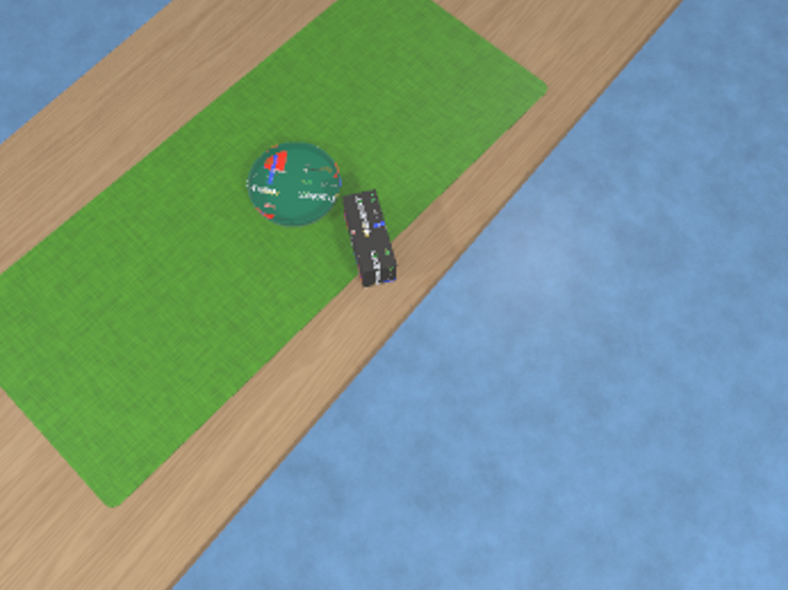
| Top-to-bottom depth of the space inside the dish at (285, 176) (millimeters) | 13 |
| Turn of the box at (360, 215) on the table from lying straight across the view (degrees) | 76 |
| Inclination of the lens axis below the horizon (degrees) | 69 |
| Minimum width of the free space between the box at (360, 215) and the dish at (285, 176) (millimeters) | 14 |
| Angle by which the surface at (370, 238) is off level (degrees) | 1 |
